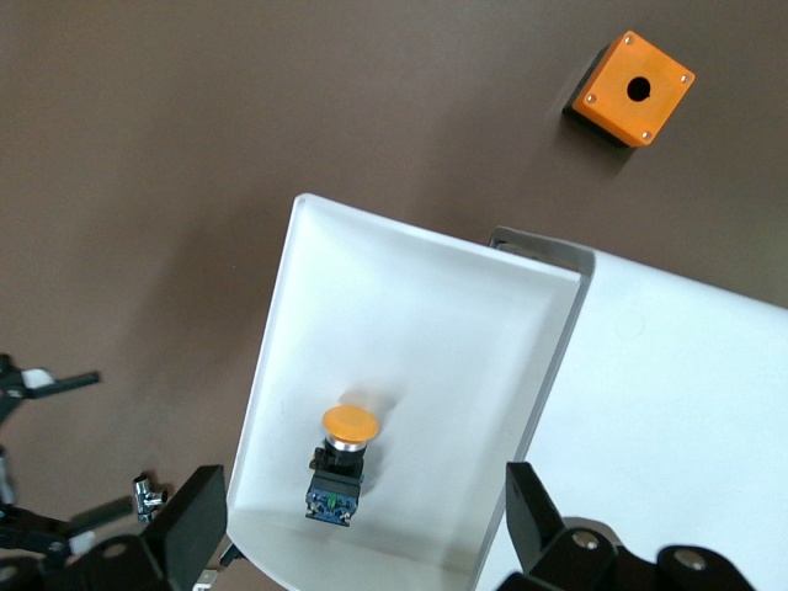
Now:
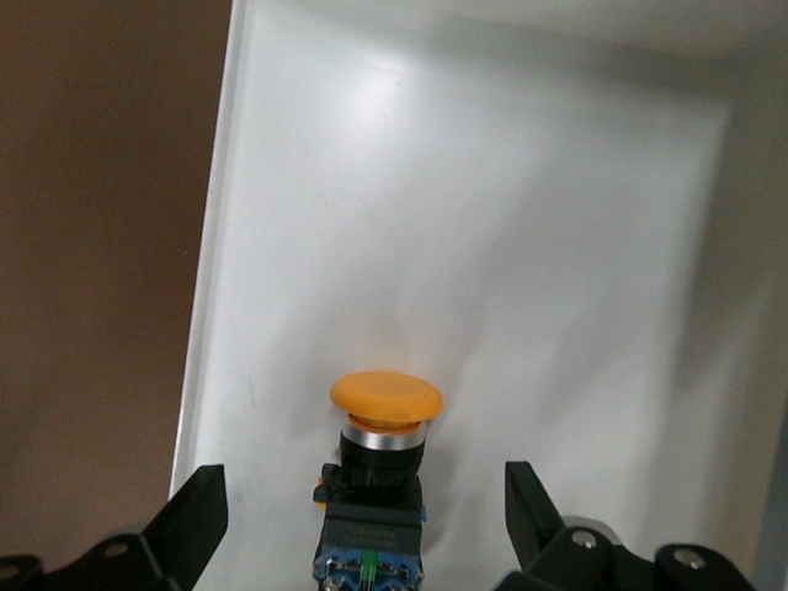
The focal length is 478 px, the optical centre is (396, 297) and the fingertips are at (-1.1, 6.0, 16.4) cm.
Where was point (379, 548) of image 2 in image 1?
[338, 493]
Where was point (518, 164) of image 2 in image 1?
[435, 311]
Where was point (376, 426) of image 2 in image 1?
[341, 439]
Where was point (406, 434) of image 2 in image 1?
[356, 444]
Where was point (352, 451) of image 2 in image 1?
[329, 448]
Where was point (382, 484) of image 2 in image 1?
[342, 465]
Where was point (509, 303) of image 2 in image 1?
[421, 381]
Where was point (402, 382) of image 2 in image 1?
[358, 416]
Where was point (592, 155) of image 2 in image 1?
[475, 311]
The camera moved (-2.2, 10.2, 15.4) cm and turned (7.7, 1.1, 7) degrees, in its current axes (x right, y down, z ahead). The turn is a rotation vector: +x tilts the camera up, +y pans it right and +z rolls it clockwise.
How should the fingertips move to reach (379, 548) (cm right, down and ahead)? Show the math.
Match in image 1: (338, 493)
Lens distortion: small
Corrected for the turn = (338, 493) rotated by (-7.7, -1.1, -7) degrees = (355, 580)
Disparity in y = 580 - 548 = 32 px
Pixels from centre = 580 - 297 = 283 px
Depth = (focal length · move down - pixels from centre · move ahead) / disparity = (478 · 10.2 - 283 · 15.4) / 32 = (4875.6 - 4358.2) / 32 = 517.4 / 32 = 16.2 cm
Right of the camera = (x - centre x) · depth / focal length = (379 - 396) · 16.2 / 478 = -0.6 cm
Down from the camera = (y - centre y) · depth / focal length = (548 - 297) · 16.2 / 478 = 8.5 cm
Offset = (right, down, depth) - fingertips = (-0.6, 8.5, 16.2) - (-1.1, 6.0, 16.4) = (0.5, 2.5, -0.2) cm
Between the fingers? no
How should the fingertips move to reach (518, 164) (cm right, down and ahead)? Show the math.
Match in image 1: (435, 311)
Lens distortion: small
Corrected for the turn = (435, 311) rotated by (-7.7, -1.1, -7) degrees = (432, 371)
Disparity in y = 371 - 164 = 207 px
Pixels from centre = 371 - 297 = 74 px
Depth = (focal length · move down - pixels from centre · move ahead) / disparity = (478 · 10.2 - 74 · 15.4) / 207 = (4875.6 - 1139.6) / 207 = 3736 / 207 = 18.0 cm
Right of the camera = (x - centre x) · depth / focal length = (518 - 396) · 18.0 / 478 = 4.6 cm
Down from the camera = (y - centre y) · depth / focal length = (164 - 297) · 18.0 / 478 = -5.0 cm
Offset = (right, down, depth) - fingertips = (4.6, -5.0, 18.0) - (-1.1, 6.0, 16.4) = (5.7, -11.0, 1.6) cm
Between the fingers? no
